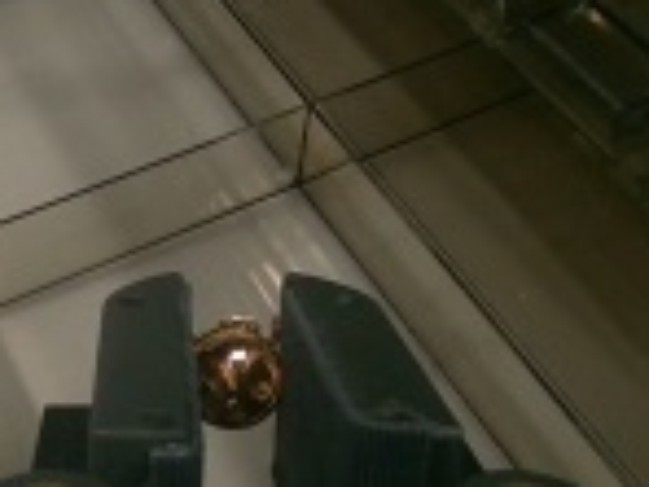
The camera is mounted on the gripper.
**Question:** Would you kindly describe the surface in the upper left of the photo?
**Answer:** A pale, smooth surface with dark lines.

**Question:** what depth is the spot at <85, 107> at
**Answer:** 16.9 cm.

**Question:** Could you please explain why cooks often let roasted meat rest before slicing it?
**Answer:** Resting helps the meat keep more of its juices when it is cut.

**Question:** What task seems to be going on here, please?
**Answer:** Gripping a shiny round object.

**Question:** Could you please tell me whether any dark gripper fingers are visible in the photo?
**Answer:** Yes, there are.

